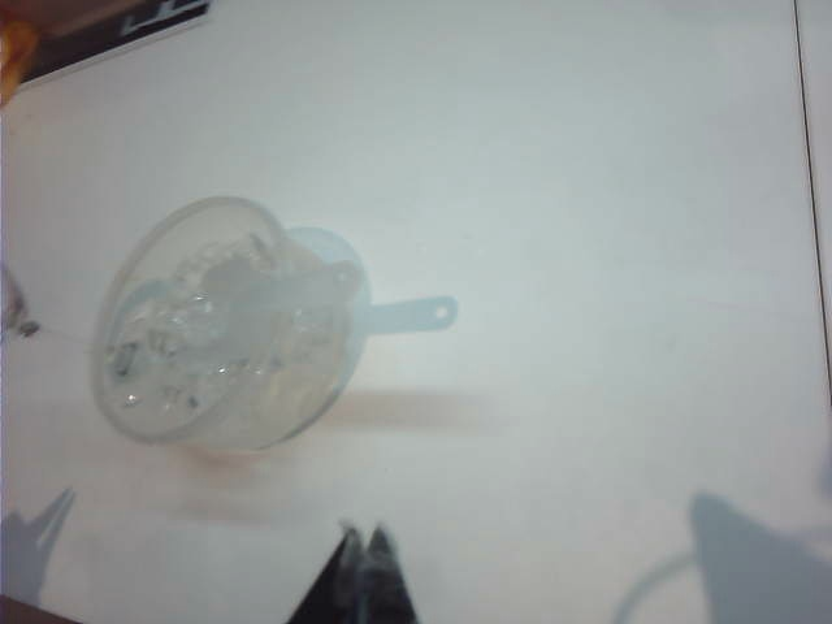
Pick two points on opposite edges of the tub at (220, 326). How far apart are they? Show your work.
Actual size: about 17.0 cm
Edges: (102, 308), (354, 339)
Apparent size = sqrt((354 - 102)^2 + (339 - 308)^2) = 254 px
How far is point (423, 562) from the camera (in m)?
0.31
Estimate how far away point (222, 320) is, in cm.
34.9
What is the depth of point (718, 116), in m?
0.32
